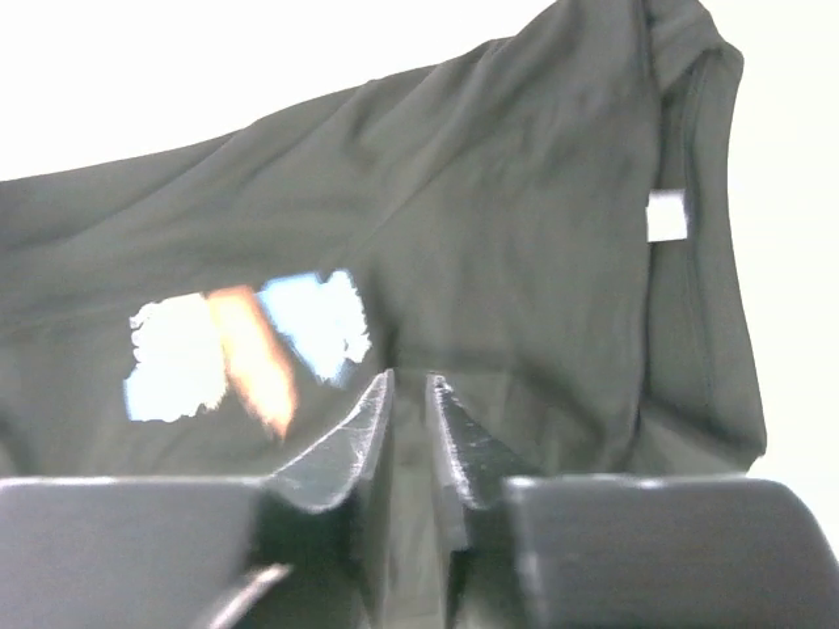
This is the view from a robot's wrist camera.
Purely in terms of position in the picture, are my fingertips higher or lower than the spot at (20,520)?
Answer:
Higher
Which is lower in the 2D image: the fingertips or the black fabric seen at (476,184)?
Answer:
The fingertips
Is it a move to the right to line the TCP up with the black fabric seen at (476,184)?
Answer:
Yes
